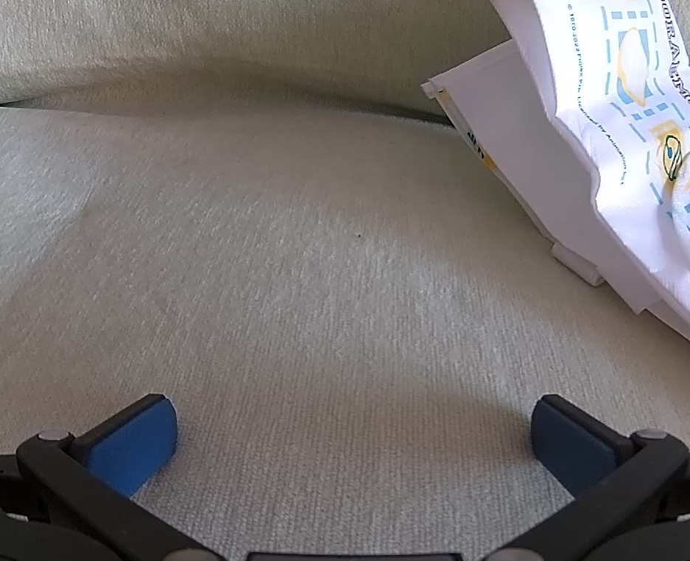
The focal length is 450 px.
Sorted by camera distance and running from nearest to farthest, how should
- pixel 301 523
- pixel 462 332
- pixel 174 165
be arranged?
pixel 301 523
pixel 462 332
pixel 174 165

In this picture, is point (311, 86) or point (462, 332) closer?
point (462, 332)

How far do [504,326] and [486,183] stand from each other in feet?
0.315

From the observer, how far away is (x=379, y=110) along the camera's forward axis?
281 mm

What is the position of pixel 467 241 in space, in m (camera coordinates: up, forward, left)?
(0.017, 0.192, -0.053)

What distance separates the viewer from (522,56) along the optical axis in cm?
16.4

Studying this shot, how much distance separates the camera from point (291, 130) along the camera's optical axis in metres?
0.247

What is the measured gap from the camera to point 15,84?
26.9 cm

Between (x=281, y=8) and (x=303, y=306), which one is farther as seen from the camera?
(x=281, y=8)

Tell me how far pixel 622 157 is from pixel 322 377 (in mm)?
155

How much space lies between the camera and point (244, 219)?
0.621ft

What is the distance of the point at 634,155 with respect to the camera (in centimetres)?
16.7

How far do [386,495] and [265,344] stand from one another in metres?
0.063

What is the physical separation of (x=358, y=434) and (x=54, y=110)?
0.999 feet

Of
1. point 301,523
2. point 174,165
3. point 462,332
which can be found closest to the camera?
point 301,523

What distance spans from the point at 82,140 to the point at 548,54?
25.2cm

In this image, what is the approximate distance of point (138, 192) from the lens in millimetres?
198

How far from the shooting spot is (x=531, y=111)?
0.186m

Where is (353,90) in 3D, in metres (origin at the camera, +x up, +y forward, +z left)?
(0.123, 0.275, -0.005)

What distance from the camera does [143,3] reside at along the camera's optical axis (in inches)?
9.33

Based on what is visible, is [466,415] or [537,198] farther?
[537,198]

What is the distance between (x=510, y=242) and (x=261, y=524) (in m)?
0.153

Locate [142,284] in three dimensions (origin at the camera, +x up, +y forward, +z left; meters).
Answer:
(-0.001, 0.162, 0.078)
